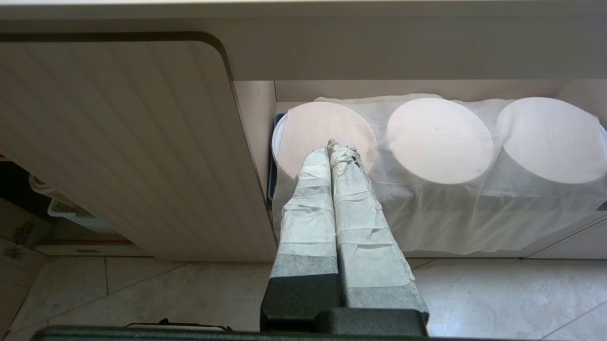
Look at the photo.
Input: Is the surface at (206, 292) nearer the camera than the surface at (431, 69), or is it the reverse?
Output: The surface at (431, 69).
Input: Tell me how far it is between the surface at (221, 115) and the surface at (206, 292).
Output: Roughly 79.6 centimetres.
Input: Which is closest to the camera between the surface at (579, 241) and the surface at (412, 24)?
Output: The surface at (412, 24).
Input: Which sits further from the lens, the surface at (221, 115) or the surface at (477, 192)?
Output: The surface at (477, 192).
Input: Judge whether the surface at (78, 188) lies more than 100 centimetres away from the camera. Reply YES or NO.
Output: NO.
